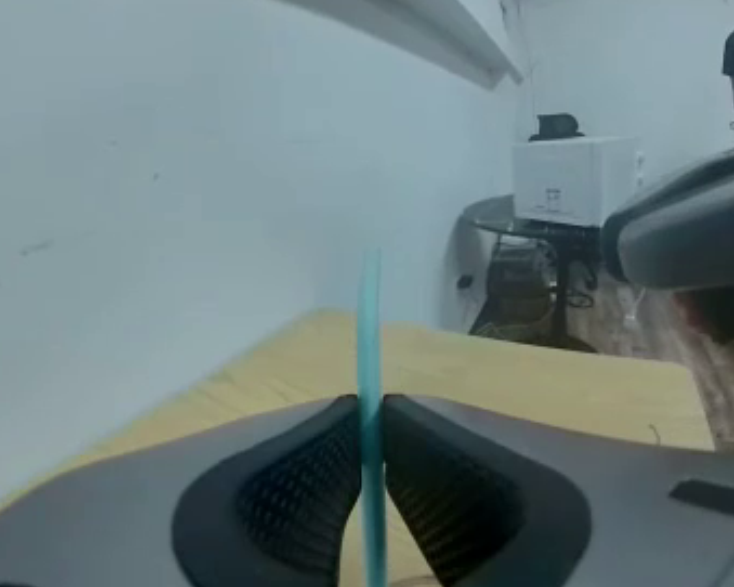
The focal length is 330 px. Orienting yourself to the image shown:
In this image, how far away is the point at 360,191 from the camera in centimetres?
72.2

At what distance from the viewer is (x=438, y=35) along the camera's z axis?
100.5 cm

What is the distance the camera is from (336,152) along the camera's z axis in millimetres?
635

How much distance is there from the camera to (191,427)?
14.27 inches

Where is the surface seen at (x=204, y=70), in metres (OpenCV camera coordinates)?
(-0.233, -0.310, 0.367)

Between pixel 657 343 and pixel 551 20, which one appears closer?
pixel 657 343

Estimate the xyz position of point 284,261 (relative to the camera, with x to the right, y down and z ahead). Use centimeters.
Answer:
(-14.5, -5.6, 56.3)

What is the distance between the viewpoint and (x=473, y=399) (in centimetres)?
37.1

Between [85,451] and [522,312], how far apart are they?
1.89 meters

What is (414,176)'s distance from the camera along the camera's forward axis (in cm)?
94.2

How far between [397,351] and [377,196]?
1.471ft

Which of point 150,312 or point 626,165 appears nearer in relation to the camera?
point 150,312

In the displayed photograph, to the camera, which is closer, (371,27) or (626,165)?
(371,27)

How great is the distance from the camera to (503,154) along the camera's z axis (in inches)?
79.26

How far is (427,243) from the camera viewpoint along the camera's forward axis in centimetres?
106.8

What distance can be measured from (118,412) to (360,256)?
0.56 m

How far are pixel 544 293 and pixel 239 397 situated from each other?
1689 mm
